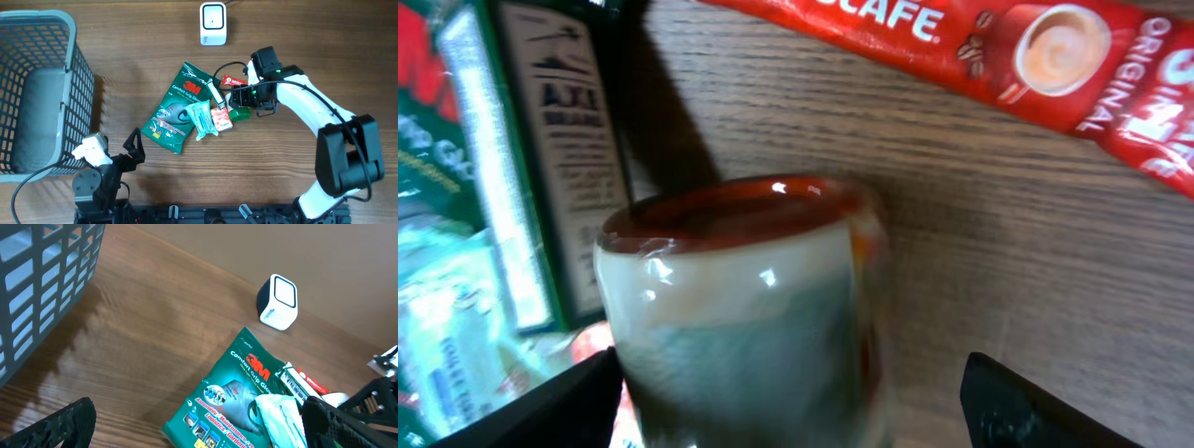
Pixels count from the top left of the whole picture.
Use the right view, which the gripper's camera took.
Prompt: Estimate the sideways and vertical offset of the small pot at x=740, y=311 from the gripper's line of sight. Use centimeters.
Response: Adjust 0.9 cm to the left and 2.8 cm up.

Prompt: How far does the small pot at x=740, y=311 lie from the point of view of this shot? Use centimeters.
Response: 7.0 cm, roughly.

